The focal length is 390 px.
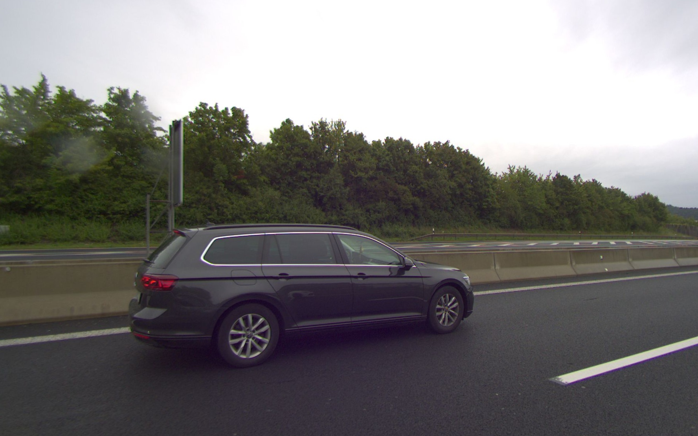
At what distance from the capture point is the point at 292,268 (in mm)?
4373

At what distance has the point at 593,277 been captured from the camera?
432 inches

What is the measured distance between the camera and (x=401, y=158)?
5078cm

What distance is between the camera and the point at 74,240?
26159mm

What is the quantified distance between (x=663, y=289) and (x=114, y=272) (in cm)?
1130

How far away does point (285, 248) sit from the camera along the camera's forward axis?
4.40 metres

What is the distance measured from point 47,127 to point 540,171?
246 ft

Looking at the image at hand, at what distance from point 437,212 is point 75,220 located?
37.8 meters

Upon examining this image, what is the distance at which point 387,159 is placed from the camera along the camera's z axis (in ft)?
154

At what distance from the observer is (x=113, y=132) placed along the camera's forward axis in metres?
35.3

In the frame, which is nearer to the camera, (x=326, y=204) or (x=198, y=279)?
(x=198, y=279)

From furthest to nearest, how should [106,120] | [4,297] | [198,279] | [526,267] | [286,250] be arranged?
[106,120]
[526,267]
[4,297]
[286,250]
[198,279]

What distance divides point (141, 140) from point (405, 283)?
31875 mm

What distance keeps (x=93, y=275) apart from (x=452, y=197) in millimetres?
52380

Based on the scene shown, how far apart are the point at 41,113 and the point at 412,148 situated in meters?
37.8

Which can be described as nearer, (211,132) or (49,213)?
(49,213)

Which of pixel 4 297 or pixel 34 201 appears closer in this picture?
pixel 4 297

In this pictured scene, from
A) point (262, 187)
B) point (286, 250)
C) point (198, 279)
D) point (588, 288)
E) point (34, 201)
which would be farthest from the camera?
point (262, 187)

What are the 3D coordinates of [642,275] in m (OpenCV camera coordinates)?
(8.97, 1.69, 11.70)

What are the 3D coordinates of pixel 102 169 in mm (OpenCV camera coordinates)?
(-20340, -3828, 32183)

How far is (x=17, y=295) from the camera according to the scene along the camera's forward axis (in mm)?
5652

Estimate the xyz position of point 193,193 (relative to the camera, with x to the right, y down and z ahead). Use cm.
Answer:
(-1328, -196, 3316)

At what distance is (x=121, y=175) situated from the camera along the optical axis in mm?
30345
